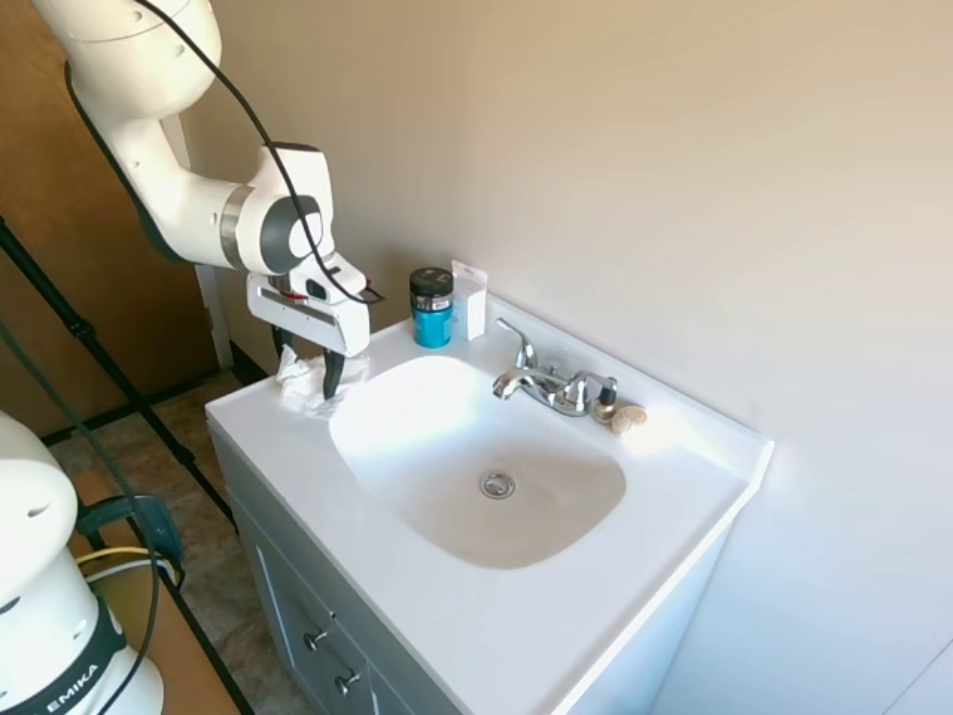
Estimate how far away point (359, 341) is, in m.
0.758
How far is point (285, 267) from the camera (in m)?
0.634
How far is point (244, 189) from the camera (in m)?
0.615
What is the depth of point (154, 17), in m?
0.395
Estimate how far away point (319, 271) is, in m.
0.725
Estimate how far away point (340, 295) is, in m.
0.715
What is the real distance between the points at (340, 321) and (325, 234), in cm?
10.9
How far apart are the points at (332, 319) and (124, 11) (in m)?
0.409
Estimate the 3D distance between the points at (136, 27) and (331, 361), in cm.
46.2
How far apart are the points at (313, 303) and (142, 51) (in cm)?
36.1
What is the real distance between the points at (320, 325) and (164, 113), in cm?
33.9
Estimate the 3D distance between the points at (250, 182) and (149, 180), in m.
0.096
